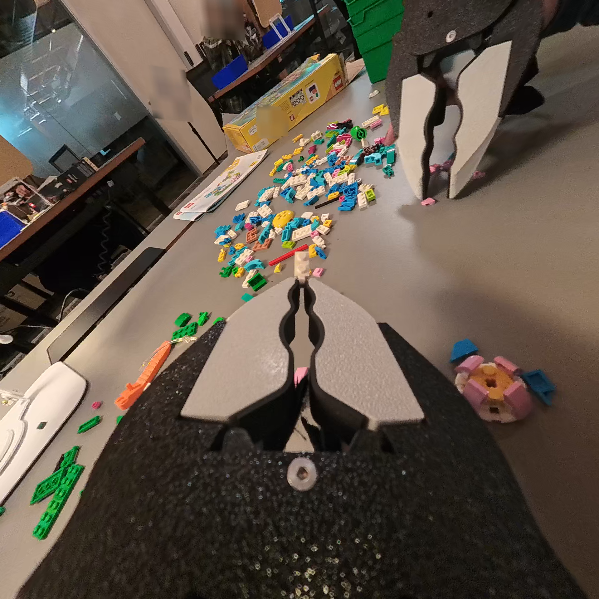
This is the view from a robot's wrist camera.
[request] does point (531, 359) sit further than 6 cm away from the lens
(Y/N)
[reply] Y.
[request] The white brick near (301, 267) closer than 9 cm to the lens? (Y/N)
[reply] N.
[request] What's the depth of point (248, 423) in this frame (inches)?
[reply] Roughly 2.6 in from the viewpoint.
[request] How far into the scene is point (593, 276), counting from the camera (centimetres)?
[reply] Estimated at 13.3 cm.
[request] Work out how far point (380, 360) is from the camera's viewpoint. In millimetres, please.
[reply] It's 79 mm away.
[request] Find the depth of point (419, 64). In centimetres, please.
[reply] Somewhere near 19.4 cm.
